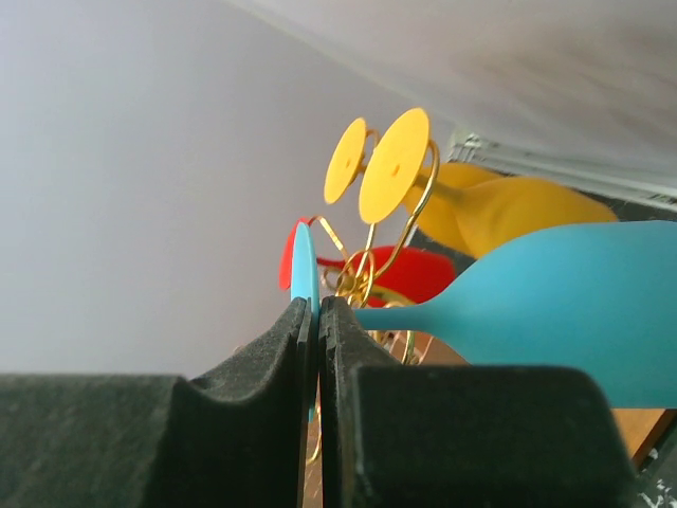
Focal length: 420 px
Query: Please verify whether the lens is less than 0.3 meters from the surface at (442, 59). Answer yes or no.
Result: No.
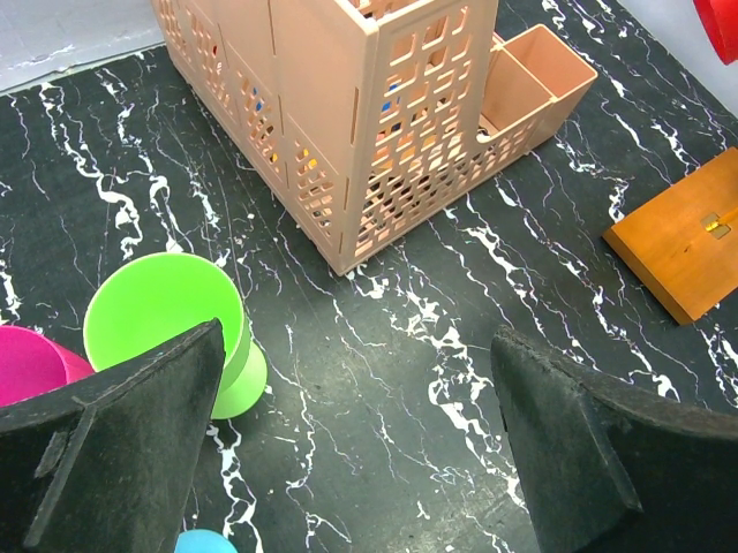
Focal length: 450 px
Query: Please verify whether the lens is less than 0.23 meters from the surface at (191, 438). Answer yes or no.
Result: Yes.
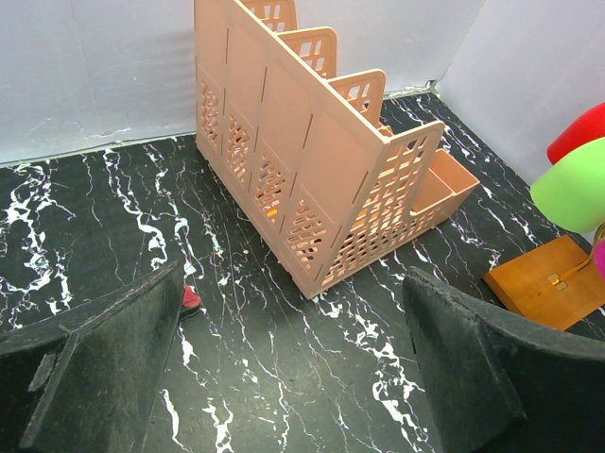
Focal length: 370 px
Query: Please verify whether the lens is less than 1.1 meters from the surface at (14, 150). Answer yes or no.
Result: Yes.
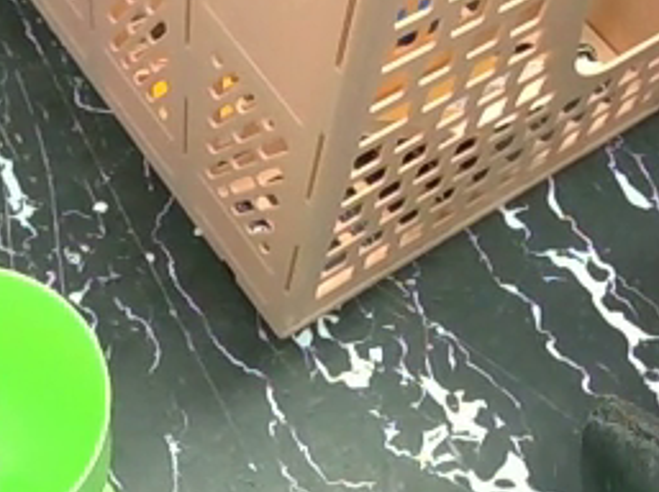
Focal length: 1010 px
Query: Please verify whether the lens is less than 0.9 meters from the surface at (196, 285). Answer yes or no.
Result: Yes.
